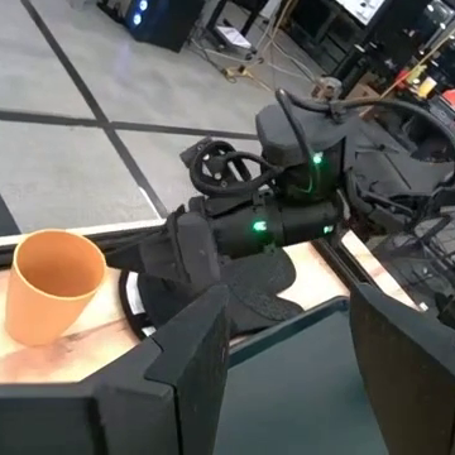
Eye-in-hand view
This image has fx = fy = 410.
the cup @ column 58, row 273 forward offset from the jaw tips along the gripper's pointing direction (cm):
26.9
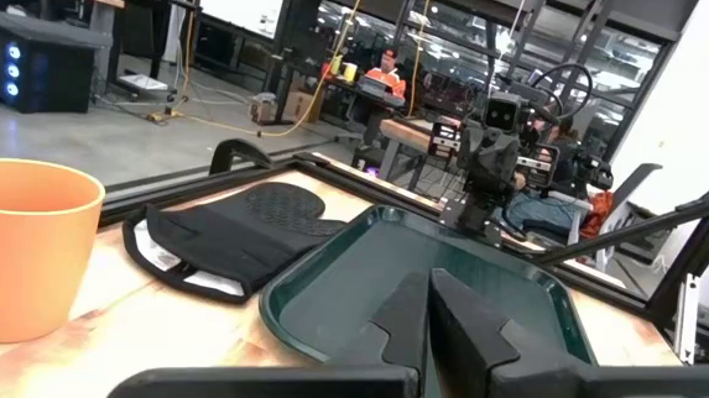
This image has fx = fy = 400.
the cup @ column 45, row 195 forward offset from the jaw tips along the gripper's pointing direction (cm):
16.3
